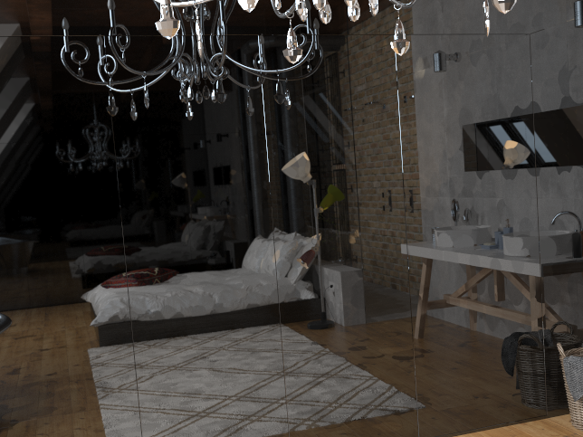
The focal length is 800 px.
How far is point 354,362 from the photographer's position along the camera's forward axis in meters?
3.82

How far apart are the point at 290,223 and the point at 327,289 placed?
36 centimetres

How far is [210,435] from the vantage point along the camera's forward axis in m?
3.63

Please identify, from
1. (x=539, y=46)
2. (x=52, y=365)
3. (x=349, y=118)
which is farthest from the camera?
(x=539, y=46)

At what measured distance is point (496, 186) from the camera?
13.1 ft

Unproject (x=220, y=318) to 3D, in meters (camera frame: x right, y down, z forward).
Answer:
(-0.32, 0.45, 3.63)

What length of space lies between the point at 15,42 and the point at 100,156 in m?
0.56

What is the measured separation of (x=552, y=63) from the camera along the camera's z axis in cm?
406

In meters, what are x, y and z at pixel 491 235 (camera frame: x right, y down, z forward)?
(1.01, 0.09, 3.99)

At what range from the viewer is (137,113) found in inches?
138

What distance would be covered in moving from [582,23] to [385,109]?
121cm

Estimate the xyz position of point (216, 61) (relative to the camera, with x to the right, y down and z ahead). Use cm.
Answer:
(-32, -69, 360)

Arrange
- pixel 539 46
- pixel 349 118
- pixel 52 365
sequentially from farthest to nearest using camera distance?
pixel 539 46 → pixel 349 118 → pixel 52 365

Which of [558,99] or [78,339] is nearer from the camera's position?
[78,339]

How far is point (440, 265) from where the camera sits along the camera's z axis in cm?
392

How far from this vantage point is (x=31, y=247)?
3.41m

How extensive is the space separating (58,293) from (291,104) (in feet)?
4.30

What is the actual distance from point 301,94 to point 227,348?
47.4 inches

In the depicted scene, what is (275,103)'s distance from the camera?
12.1ft

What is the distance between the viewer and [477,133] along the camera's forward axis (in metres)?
3.96

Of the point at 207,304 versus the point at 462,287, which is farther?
the point at 462,287

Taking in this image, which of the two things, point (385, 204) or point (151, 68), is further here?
point (385, 204)

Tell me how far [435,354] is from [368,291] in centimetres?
49
